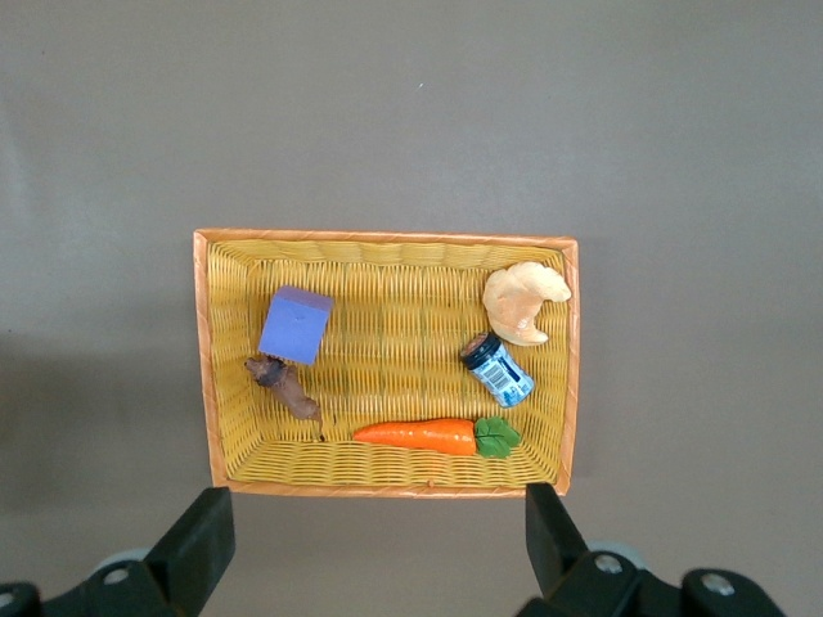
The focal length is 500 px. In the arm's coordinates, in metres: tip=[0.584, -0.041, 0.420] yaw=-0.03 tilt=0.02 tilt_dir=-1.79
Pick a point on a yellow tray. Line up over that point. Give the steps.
Yellow tray: pixel (387, 238)
Where the gripper would land: (402, 313)
Error right in the image: about -0.013 m
Error up in the image: about 0.086 m
Image right, in the arm's axes = (cos(yaw), sin(yaw)) = (cos(-0.03), sin(-0.03)) = (1.000, -0.030)
Image up, in the arm's axes = (-sin(yaw), cos(yaw)) = (0.030, 1.000)
Move = error right * image right + error up * image up = -0.013 * (1.000, -0.030) + 0.086 * (0.030, 1.000) = (-0.010, 0.086) m
Goal = tip + move = (0.584, -0.041) + (-0.010, 0.086) = (0.574, 0.045) m
Distance to move = sqrt((-0.010)^2 + 0.086^2) = 0.087 m
Lined up already (within 0.02 m)? 0.087 >= 0.02, so no
